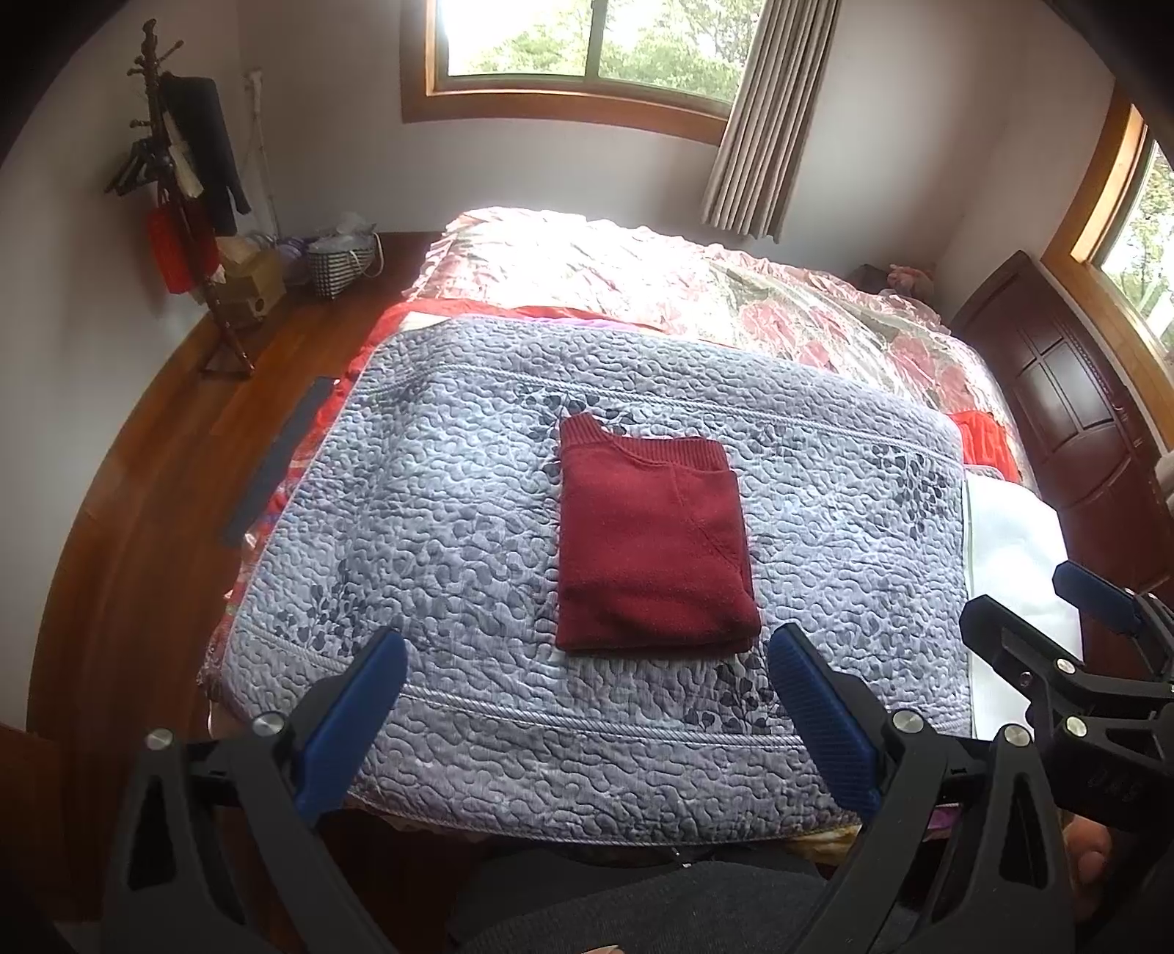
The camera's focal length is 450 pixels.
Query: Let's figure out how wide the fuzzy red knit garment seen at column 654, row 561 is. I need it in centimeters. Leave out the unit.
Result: 23.5
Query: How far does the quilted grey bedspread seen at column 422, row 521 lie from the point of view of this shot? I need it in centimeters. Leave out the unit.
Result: 56.6
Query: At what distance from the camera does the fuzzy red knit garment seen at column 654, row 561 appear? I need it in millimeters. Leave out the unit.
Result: 520
